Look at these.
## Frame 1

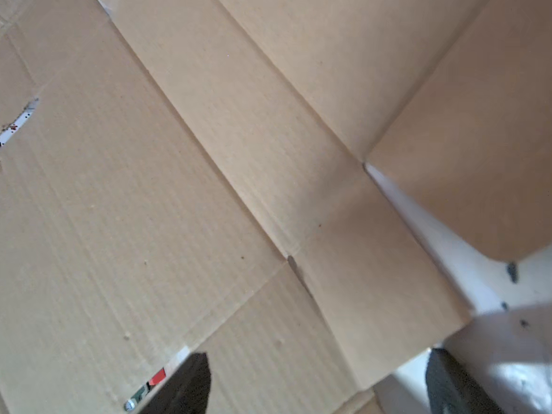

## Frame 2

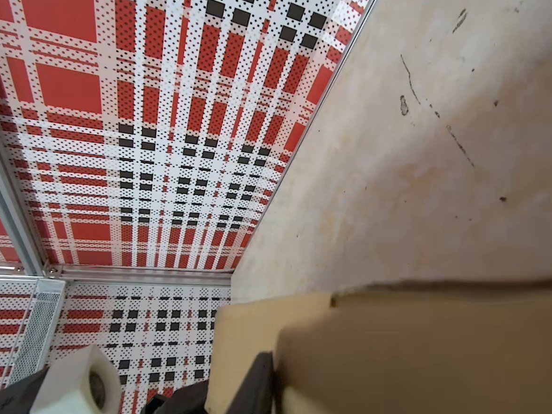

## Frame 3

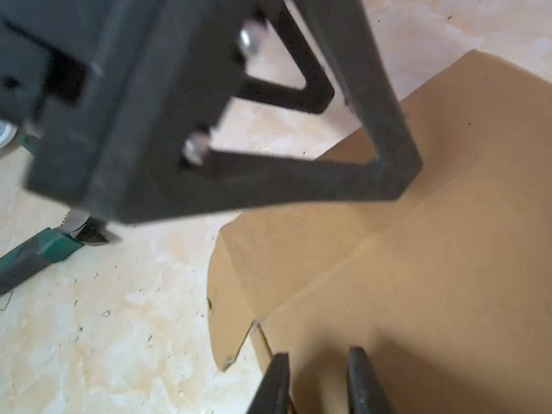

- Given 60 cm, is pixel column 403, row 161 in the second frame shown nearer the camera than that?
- yes
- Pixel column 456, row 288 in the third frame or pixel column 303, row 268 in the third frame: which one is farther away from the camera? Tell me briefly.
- The farther one is pixel column 303, row 268 in the third frame.
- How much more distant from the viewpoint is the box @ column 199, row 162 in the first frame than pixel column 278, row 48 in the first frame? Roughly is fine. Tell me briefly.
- The gap is 3 cm.
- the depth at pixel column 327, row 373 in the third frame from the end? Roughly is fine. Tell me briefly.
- Roughly 11 cm from the viewpoint.
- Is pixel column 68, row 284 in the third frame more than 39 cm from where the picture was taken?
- no
